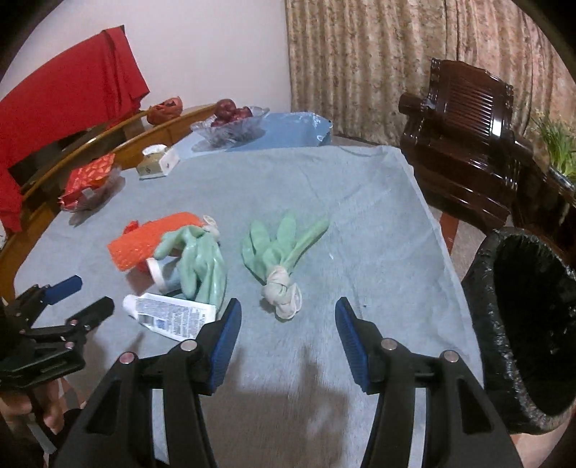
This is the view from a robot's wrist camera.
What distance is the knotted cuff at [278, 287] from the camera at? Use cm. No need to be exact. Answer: about 20 centimetres
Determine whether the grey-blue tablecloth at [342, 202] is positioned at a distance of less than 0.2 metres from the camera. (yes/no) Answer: no
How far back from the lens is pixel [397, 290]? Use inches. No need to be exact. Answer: about 9 inches
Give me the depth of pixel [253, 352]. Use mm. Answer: about 190 millimetres
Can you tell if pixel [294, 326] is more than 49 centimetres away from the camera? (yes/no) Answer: no
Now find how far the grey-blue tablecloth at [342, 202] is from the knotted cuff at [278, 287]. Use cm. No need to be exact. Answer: about 20 centimetres
